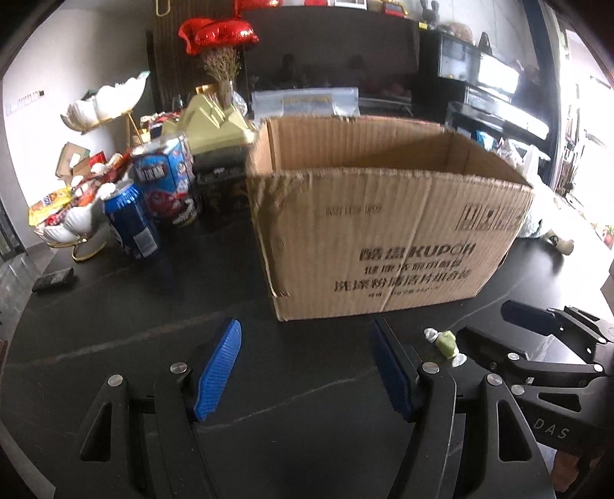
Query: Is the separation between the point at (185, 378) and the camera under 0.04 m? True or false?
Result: false
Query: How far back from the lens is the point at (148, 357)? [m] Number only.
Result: 0.188
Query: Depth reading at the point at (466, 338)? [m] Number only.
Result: 0.114
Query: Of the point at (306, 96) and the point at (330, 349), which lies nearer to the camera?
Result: point at (330, 349)
